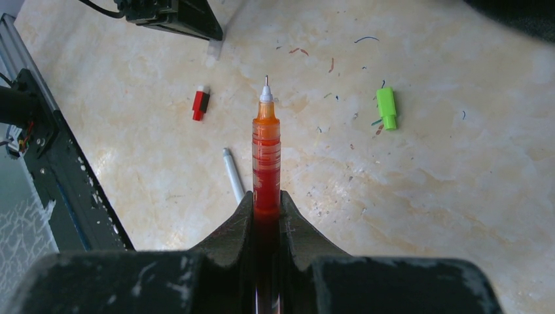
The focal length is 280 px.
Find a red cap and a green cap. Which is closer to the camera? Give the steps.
Red cap: pixel (200, 104), depth ≈ 32.6 cm
Green cap: pixel (387, 108), depth ≈ 23.3 cm
Comparison: 23.3 < 32.6
Closer to the camera: green cap
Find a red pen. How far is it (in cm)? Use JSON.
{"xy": [266, 150], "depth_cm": 9.3}
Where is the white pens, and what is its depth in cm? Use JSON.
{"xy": [233, 171], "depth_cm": 30.2}
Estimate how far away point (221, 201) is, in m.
0.311
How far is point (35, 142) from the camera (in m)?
0.493
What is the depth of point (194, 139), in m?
0.339
